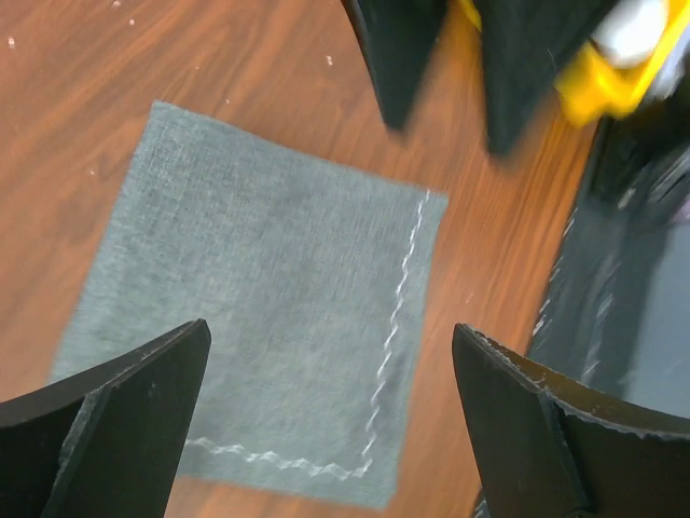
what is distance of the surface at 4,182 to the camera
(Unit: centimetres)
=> 28.4 cm
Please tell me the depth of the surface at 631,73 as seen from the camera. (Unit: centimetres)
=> 43.8 cm
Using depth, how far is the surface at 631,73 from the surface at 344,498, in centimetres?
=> 49.4 cm
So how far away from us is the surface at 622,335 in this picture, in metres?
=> 0.418 m
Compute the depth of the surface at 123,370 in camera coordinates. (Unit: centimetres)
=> 9.6 cm
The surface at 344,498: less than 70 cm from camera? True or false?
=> true
